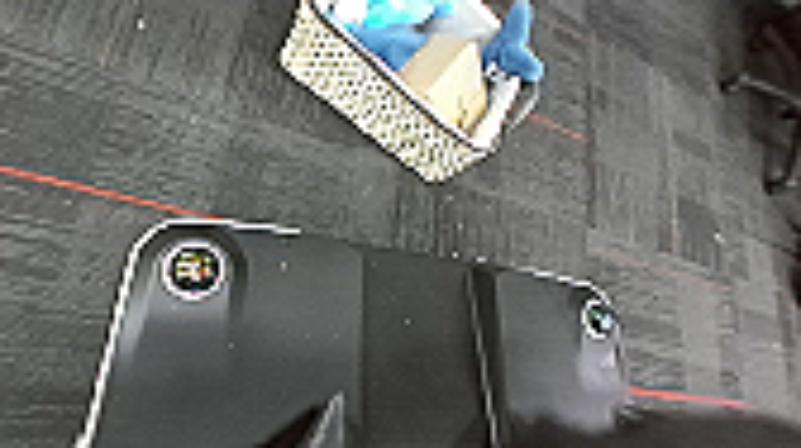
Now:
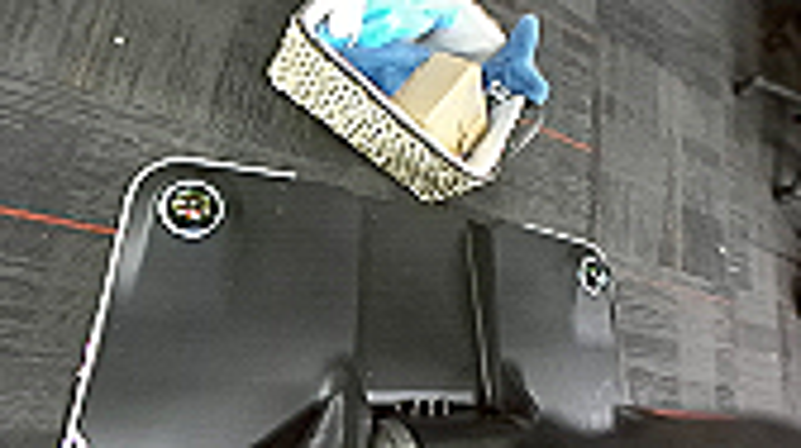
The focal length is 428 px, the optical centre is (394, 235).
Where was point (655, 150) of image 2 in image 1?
[648, 142]
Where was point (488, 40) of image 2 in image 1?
[485, 26]
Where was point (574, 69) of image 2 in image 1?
[566, 64]
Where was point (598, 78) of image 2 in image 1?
[589, 73]
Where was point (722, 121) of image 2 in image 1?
[710, 117]
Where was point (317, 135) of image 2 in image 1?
[325, 116]
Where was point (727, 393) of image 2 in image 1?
[731, 379]
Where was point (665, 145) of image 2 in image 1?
[656, 138]
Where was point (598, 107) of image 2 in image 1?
[590, 100]
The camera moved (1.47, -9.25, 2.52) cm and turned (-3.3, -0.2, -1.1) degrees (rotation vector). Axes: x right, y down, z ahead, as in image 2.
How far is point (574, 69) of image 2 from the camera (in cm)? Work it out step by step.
In image 1: (566, 64)
Lens distortion: small
With the camera's turn undone = (566, 64) rotated by (3.3, 0.2, 1.1) degrees = (576, 38)
Shift in y = 38 - 69 = -31 px
Pixels from centre = 38 - 235 = -197 px
Depth = (focal length * move down - pixels from centre * move ahead) / shift = (428 * (-9.25) - (-197) * 2.52) / (-31) = (-3959 - (-496.44)) / (-31) = -3462.56 / (-31) = 111.7 cm
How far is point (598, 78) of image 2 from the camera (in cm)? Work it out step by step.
In image 1: (589, 73)
Lens distortion: small
With the camera's turn undone = (589, 73) rotated by (3.3, 0.2, 1.1) degrees = (599, 48)
Shift in y = 48 - 78 = -30 px
Pixels from centre = 48 - 235 = -187 px
Depth = (focal length * move down - pixels from centre * move ahead) / shift = (428 * (-9.25) - (-187) * 2.52) / (-30) = (-3959 - (-471.24)) / (-30) = -3487.76 / (-30) = 116.3 cm
